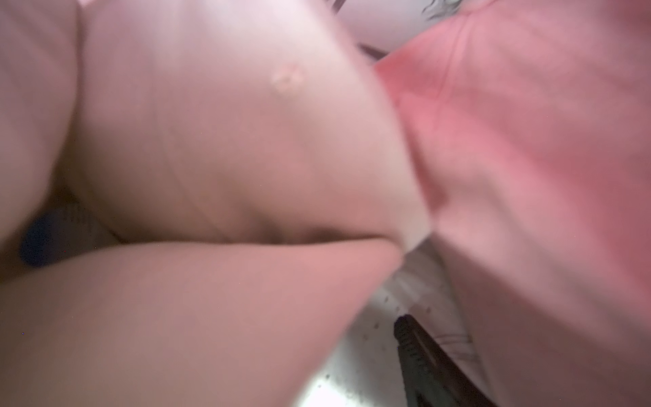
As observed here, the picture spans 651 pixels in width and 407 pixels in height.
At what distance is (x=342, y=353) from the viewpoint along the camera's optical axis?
0.11m

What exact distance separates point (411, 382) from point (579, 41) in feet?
0.41

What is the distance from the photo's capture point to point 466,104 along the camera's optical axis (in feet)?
0.29

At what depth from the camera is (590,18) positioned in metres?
0.08

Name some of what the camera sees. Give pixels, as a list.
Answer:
- cream cap (211,140)

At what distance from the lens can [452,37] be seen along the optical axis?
0.10 meters

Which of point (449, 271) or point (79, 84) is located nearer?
point (79, 84)

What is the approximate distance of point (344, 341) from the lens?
0.366ft

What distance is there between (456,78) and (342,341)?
12.2cm

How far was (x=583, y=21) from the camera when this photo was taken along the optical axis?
0.254ft

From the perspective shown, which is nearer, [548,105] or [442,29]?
[548,105]

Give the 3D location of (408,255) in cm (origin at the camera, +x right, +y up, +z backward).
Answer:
(4.1, -2.4, -10.5)

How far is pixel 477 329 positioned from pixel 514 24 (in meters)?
0.11

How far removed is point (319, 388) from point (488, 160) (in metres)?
0.12

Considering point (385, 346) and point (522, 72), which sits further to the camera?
point (385, 346)

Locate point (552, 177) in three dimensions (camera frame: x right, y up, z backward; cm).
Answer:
(7.2, 0.6, -7.1)

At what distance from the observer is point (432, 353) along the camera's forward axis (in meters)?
0.07

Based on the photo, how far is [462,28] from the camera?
0.10 metres
